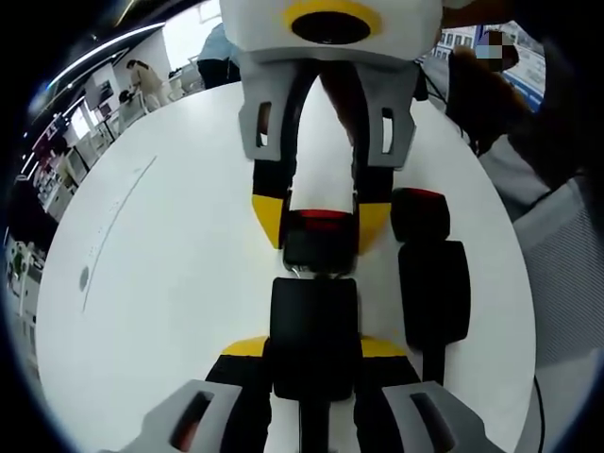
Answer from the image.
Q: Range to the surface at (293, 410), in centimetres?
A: 10.6 centimetres
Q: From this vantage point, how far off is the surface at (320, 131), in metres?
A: 0.259 metres
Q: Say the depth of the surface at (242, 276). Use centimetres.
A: 15.7 centimetres
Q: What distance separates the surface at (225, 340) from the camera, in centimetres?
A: 13.1 centimetres
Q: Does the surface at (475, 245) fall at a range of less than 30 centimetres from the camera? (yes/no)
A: yes
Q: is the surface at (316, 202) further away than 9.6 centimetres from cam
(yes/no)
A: yes
